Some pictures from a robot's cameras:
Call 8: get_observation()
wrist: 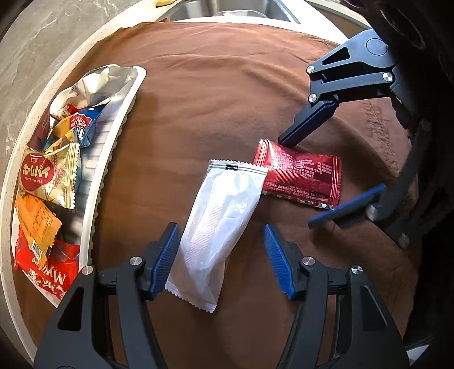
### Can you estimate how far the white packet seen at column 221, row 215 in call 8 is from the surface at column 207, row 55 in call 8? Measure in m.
0.211 m

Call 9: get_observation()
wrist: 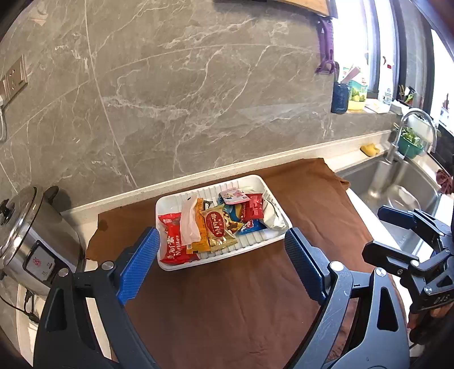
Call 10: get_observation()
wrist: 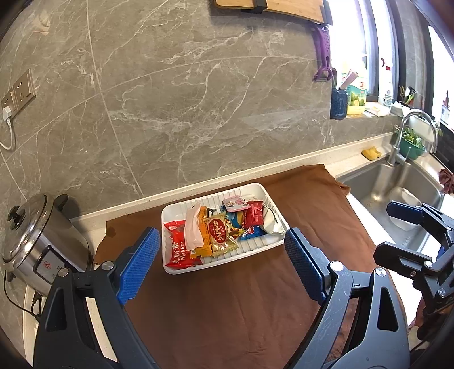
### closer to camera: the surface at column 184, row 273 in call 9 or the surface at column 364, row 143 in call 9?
the surface at column 184, row 273 in call 9

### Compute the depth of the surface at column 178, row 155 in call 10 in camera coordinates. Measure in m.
0.408 m

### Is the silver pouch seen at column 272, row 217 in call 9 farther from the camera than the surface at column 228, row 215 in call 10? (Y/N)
N

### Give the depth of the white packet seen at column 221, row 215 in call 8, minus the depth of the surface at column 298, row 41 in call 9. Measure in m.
-0.190 m

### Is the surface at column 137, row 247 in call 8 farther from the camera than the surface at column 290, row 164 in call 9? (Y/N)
N

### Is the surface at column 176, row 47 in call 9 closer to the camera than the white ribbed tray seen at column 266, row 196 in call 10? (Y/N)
Y

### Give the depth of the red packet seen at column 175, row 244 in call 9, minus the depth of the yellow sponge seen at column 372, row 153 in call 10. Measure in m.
-0.285 m

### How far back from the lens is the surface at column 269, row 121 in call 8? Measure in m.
0.150 m

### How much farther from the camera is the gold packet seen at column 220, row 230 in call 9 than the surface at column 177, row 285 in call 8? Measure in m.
0.206 m

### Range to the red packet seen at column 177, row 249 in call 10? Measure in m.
0.322 m

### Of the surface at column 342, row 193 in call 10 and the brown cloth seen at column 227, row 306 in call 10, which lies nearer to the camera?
the brown cloth seen at column 227, row 306 in call 10

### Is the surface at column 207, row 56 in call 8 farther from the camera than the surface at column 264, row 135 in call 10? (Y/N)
N

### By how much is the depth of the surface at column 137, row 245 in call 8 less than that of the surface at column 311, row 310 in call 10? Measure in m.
0.113 m

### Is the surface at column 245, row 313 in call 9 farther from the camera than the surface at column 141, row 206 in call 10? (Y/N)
N

